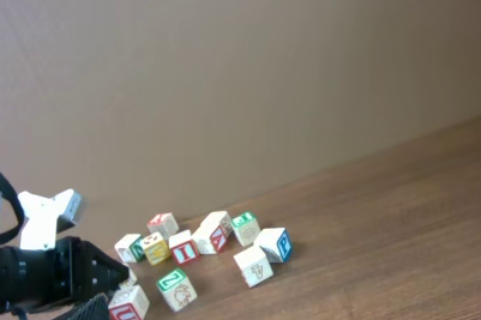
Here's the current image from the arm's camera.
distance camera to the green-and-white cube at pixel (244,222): 50.3cm
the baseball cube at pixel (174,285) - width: 3.2cm
